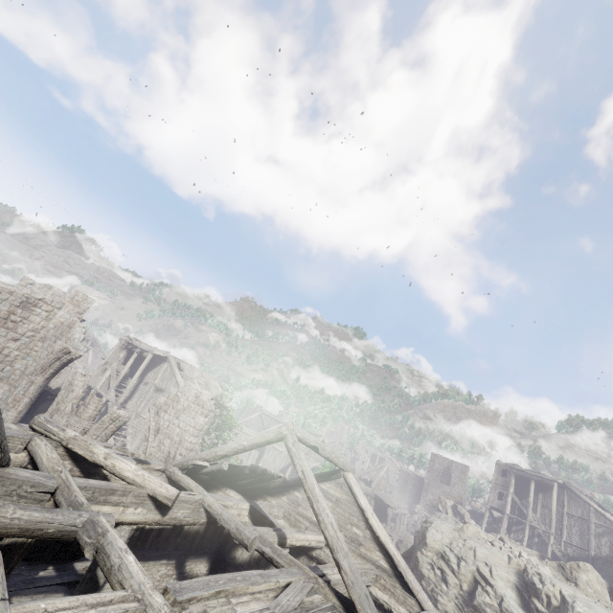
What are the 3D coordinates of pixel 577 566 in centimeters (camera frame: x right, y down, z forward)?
(1596, 1534, 1808)

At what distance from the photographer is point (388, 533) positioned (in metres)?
30.7

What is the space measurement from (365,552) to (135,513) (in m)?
8.21

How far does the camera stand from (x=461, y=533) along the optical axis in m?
19.1

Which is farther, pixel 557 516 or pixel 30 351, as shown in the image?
pixel 557 516

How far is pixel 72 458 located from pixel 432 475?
5831 centimetres

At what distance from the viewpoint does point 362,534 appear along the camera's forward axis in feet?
38.3

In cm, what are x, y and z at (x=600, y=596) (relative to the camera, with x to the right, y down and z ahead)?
(1639, 1617, 1711)

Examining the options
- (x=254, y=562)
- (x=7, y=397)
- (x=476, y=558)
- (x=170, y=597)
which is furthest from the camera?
(x=7, y=397)

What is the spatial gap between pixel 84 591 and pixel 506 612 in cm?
1844

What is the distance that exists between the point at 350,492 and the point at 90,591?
348 inches

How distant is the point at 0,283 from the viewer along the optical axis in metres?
18.7

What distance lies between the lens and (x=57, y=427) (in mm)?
8945

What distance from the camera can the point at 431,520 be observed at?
72.2ft

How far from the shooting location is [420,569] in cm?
1805

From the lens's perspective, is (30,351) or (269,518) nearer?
(269,518)

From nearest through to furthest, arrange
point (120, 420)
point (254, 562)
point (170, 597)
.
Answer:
point (170, 597), point (254, 562), point (120, 420)

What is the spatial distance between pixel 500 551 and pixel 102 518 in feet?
71.3

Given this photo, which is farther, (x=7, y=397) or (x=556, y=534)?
(x=556, y=534)

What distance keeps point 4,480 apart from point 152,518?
3.98m

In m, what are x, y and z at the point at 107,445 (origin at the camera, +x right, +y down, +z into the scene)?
(-7.14, 5.01, 11.02)

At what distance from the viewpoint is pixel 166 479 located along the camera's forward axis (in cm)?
1153

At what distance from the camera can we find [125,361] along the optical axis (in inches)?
1384
